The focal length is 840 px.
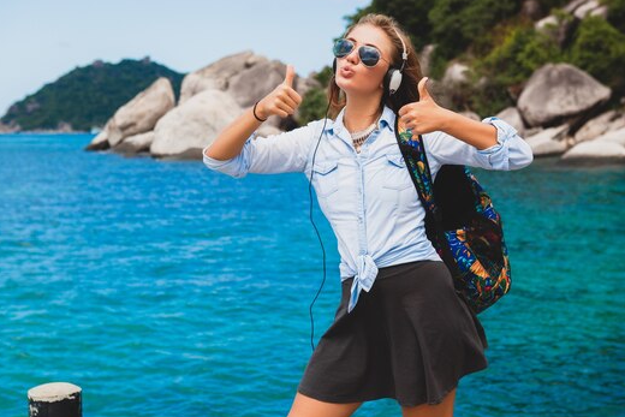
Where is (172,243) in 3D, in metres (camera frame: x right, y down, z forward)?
(-2.95, 0.73, 17.72)

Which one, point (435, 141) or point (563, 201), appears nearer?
point (435, 141)

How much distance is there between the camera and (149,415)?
7.26m

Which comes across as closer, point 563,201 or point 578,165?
point 563,201

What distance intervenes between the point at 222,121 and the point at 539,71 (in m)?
17.3

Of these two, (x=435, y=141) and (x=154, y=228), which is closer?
(x=435, y=141)

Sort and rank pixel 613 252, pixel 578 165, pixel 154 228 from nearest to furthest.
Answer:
pixel 613 252, pixel 154 228, pixel 578 165

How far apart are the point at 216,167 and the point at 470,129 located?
3.32 ft

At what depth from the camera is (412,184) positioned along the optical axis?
9.91ft

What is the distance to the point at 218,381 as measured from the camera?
26.8 ft

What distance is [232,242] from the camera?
57.5 feet

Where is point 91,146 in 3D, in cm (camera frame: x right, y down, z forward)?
(-1650, -467, 6305)

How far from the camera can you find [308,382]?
3.11 m

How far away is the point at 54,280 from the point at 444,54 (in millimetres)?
39297

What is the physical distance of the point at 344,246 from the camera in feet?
10.3

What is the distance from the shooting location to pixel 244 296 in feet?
39.7

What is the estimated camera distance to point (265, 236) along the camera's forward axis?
18163 millimetres

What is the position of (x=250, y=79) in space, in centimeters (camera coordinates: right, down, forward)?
(-415, -863, 5635)

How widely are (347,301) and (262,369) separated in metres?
5.51

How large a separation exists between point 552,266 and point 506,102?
29097 millimetres

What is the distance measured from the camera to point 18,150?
79723 millimetres

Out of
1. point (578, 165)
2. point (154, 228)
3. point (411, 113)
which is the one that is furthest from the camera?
point (578, 165)

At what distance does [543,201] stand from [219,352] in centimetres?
1347
